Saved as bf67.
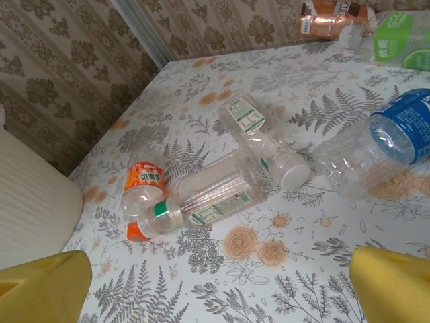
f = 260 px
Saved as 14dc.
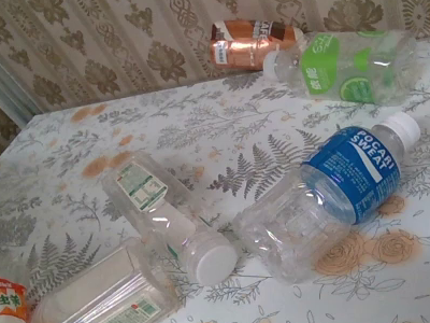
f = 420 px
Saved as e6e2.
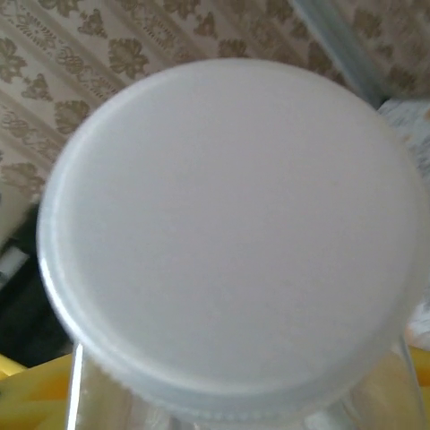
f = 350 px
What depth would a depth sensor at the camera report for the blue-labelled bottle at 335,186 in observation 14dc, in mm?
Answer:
291 mm.
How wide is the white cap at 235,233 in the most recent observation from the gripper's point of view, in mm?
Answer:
61 mm.
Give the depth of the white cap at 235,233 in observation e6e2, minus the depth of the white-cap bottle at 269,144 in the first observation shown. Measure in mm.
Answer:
-260 mm.
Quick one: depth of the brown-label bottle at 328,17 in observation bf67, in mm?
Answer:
421 mm.
